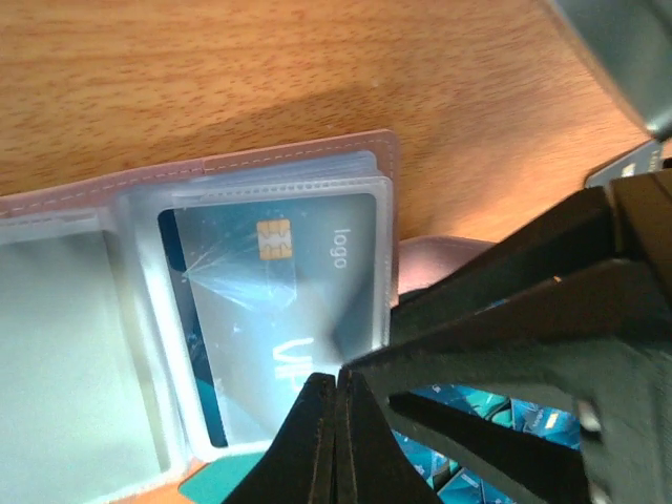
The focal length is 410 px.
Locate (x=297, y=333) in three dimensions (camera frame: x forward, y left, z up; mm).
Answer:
(121, 10, -25)

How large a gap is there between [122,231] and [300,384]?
0.234ft

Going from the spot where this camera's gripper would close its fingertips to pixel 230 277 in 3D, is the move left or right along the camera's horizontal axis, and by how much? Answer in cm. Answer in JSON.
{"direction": "left", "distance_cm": 2.7}

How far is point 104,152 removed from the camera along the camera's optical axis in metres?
0.095

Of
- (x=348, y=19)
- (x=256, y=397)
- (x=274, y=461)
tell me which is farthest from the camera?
(x=256, y=397)

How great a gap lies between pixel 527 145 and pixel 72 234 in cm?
15.3

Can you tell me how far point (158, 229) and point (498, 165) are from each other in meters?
0.122

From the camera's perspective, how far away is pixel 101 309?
97 millimetres

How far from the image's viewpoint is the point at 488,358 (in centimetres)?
8.1

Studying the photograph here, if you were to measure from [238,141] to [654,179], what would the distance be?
10.5 centimetres

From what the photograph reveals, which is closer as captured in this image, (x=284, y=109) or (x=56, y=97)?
(x=56, y=97)

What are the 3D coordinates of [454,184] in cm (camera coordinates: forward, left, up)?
(14.9, -4.4, 2.3)

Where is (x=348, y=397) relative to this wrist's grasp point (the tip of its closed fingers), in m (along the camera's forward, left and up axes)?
(-0.015, -0.002, 0.005)

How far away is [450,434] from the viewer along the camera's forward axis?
0.104 metres

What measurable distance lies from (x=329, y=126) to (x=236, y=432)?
0.101 m

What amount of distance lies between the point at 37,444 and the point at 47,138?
0.078m

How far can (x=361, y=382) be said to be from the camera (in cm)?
8.5

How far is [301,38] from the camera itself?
104 mm

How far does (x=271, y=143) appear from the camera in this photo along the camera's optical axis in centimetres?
11.2

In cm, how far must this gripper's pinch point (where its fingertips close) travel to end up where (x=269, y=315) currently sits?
3.2

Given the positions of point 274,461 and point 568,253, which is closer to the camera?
point 274,461

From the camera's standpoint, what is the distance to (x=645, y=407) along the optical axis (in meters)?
0.064

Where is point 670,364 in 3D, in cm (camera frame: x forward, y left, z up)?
(5.8, -4.8, -1.7)

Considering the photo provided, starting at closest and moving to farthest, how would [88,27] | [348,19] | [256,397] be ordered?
[88,27], [348,19], [256,397]

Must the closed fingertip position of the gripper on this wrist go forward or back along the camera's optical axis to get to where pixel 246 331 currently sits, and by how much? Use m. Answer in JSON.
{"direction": "forward", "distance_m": 0.021}

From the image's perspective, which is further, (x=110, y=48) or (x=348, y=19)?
(x=348, y=19)

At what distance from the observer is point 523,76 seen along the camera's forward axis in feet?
0.468
